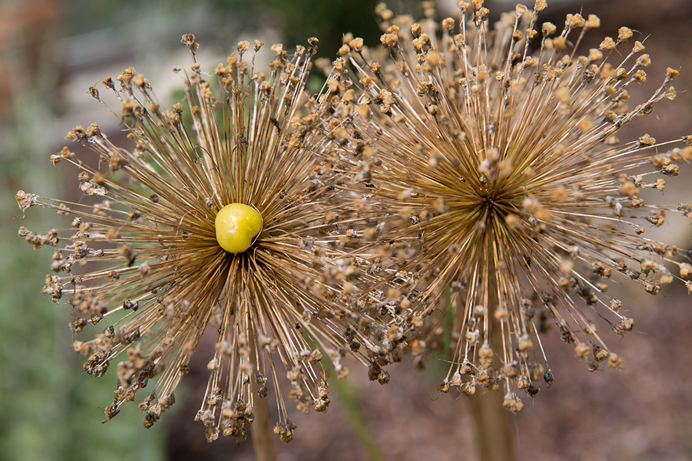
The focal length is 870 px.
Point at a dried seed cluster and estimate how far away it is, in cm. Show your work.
Position in the image: (182, 253)
Endpoints: (191, 34), (221, 432)
Apparent span = sqrt((221 - 191)^2 + (432 - 34)^2) = 399 px
Physical span: about 12.0 cm
Depth = focal length * physical span / apparent span = 870 * 12.0 / 399 = 26.2 cm
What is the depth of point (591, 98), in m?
0.259
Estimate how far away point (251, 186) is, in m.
0.270
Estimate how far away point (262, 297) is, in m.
0.267
